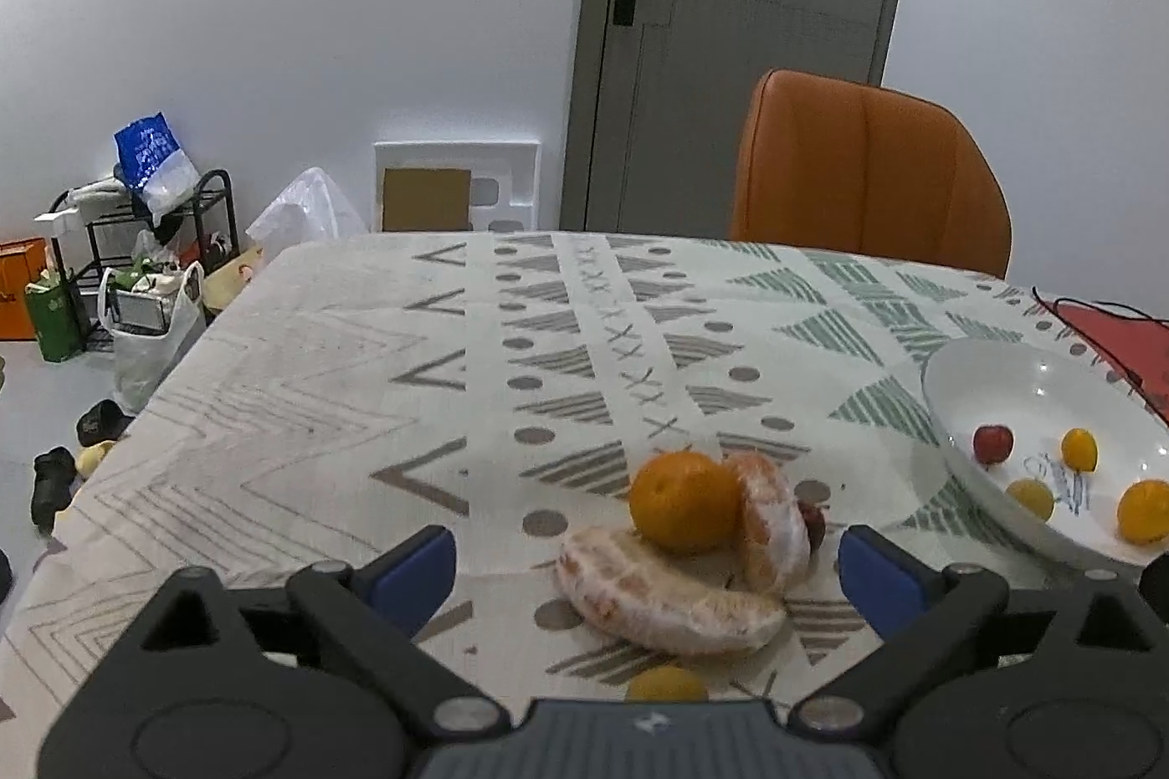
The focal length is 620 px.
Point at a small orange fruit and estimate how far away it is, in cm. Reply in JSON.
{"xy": [682, 496], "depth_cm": 22.8}
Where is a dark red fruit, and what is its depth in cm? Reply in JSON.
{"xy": [993, 439], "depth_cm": 29.9}
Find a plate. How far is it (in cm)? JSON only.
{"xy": [975, 382], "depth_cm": 34.6}
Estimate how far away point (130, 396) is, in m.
1.201
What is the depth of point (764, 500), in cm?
22.6
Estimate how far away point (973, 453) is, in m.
0.311
